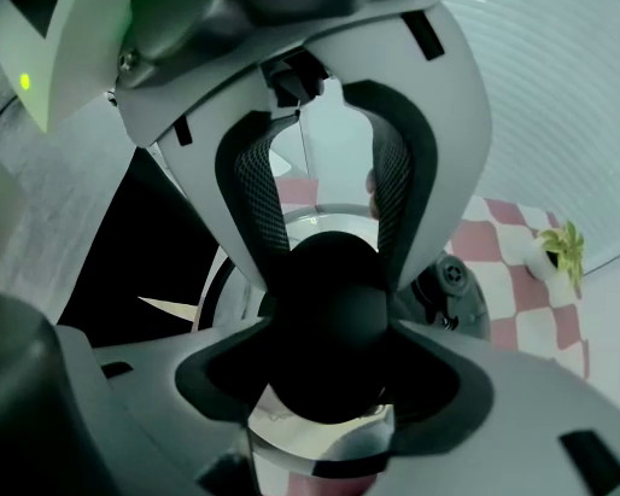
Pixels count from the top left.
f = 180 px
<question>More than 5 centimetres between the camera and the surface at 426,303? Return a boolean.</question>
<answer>true</answer>
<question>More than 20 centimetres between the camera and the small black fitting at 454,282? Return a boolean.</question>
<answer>false</answer>
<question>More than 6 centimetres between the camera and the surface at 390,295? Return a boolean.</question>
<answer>true</answer>
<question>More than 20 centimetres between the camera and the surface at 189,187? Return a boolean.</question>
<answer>false</answer>
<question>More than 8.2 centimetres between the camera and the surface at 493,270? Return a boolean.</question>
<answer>true</answer>
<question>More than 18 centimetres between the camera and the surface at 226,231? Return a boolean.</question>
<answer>false</answer>
